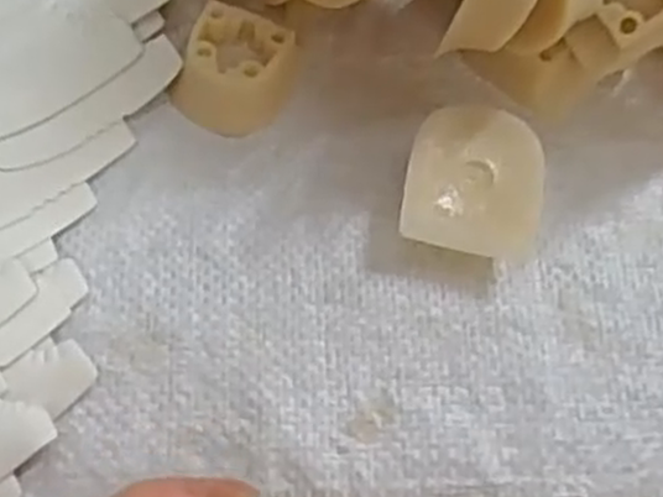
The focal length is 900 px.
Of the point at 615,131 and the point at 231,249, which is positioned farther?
the point at 615,131

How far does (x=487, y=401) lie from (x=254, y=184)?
0.312 ft

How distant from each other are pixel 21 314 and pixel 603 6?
0.625 feet

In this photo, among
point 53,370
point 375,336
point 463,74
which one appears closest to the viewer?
point 53,370

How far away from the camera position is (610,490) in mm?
263

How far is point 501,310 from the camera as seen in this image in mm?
278

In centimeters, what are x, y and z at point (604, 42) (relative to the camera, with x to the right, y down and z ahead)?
(8.0, -6.2, 28.7)

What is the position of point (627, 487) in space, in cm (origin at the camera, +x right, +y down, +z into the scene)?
(8.1, 6.7, 26.4)

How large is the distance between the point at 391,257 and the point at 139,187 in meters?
0.081

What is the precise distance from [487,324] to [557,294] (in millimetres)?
24

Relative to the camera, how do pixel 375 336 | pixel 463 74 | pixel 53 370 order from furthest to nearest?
1. pixel 463 74
2. pixel 375 336
3. pixel 53 370

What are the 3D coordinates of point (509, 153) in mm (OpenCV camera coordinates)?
(51, -28, 280)

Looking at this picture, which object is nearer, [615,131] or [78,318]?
[78,318]

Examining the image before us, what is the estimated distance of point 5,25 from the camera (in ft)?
0.918

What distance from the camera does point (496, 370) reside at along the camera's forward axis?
0.271m

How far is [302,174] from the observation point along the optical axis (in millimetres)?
286

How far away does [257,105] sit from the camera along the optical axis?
0.284m

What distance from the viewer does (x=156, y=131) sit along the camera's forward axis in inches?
11.15

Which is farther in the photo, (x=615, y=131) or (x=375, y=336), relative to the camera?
(x=615, y=131)

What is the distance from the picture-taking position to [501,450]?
262 millimetres

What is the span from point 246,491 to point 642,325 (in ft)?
0.537

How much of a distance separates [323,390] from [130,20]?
13.3 cm

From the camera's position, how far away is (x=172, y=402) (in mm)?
250
